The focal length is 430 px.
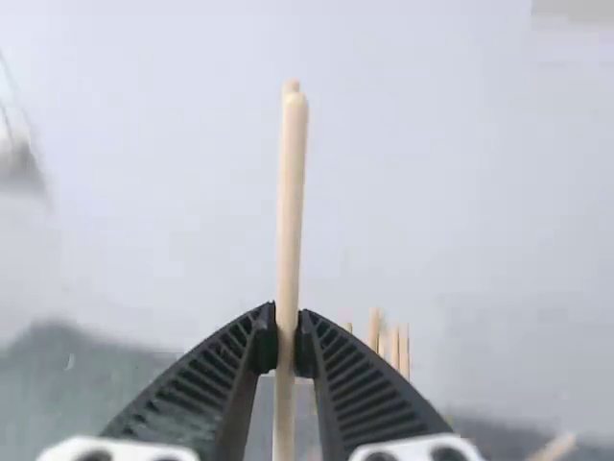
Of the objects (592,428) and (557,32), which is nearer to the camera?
(557,32)

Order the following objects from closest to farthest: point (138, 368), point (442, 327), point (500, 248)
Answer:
point (500, 248)
point (442, 327)
point (138, 368)

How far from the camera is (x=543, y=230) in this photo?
37.1 centimetres

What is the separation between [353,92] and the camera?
0.365 m

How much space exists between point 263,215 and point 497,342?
27.6cm

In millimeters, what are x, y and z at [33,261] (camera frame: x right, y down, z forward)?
(-404, 43, 619)

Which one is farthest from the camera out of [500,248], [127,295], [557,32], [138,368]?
[127,295]

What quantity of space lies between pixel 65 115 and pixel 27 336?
1.016 ft

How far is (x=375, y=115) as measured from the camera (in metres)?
0.369

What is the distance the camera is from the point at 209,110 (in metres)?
0.415

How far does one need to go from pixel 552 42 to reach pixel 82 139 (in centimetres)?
45.7

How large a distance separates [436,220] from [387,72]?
0.458 feet

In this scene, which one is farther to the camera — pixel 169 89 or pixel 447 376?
pixel 447 376

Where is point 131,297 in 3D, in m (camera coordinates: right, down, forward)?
(-0.252, 0.090, 0.594)

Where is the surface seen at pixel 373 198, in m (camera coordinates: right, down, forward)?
(0.054, -0.032, 0.411)

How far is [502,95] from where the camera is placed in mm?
330

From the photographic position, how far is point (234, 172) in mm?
443

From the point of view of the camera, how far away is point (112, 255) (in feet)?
1.844

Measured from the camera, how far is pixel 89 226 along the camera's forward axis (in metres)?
0.545

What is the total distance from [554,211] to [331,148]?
19.6 centimetres

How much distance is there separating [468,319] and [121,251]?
1.389 ft

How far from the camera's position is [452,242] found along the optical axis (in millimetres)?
407

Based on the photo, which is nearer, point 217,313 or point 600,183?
point 600,183
